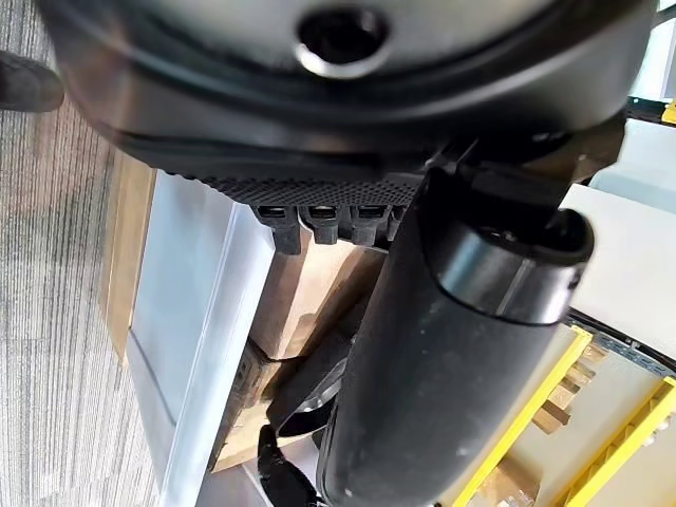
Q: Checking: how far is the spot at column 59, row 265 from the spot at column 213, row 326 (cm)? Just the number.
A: 46.8
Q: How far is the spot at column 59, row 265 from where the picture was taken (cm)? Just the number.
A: 52.6
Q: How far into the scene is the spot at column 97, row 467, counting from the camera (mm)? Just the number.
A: 761
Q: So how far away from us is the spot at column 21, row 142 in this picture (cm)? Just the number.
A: 42.9
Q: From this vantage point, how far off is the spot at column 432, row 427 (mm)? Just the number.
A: 68
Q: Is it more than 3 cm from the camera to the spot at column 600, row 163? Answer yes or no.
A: yes
